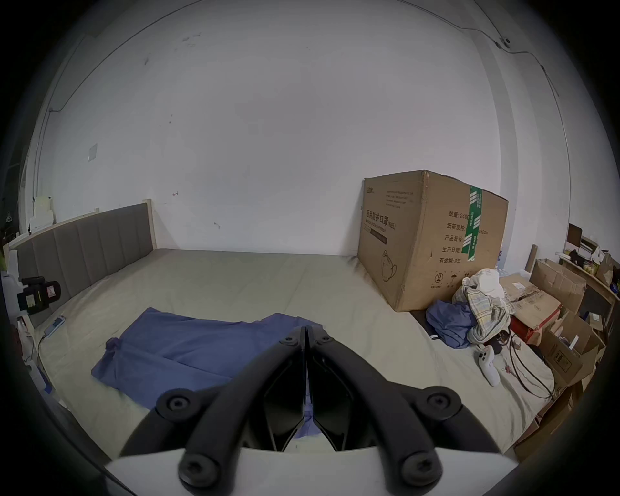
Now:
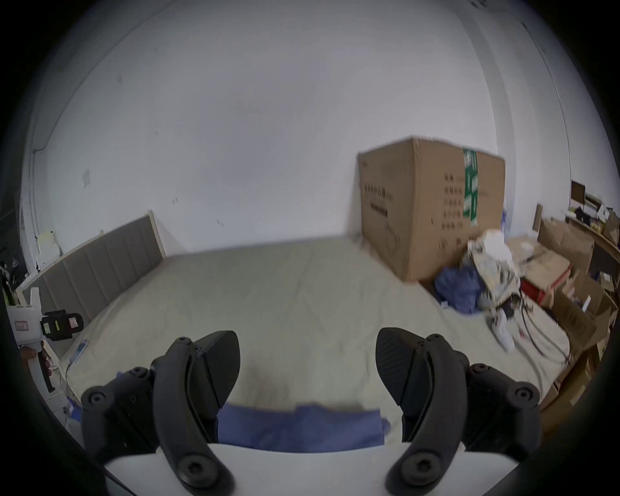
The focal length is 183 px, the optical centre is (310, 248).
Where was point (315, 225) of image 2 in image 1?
[312, 243]
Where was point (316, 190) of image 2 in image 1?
[318, 207]
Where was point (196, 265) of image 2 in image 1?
[186, 262]
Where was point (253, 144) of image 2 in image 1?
[263, 152]
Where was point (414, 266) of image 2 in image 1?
[407, 296]
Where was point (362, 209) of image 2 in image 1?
[361, 233]
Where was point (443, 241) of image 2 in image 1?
[440, 274]
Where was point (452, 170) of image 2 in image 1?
[457, 207]
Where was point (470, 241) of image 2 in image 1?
[465, 278]
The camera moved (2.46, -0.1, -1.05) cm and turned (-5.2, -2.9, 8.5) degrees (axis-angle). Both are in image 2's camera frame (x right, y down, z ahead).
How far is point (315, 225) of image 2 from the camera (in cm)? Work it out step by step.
Match in image 1: (312, 243)
Lens distortion: small
Without the rotation = (312, 243) rotated by (5.2, 2.9, -8.5) degrees = (319, 225)
Disparity in x = 319 - 315 = 4 px, too small to triangulate
Depth by eye ≈ 116.7 cm
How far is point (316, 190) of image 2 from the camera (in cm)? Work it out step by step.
Match in image 1: (318, 207)
Lens distortion: small
Without the rotation = (318, 207) rotated by (5.2, 2.9, -8.5) degrees = (320, 188)
Disparity in x = 320 - 316 = 4 px, too small to triangulate
Depth by eye ≈ 108.2 cm
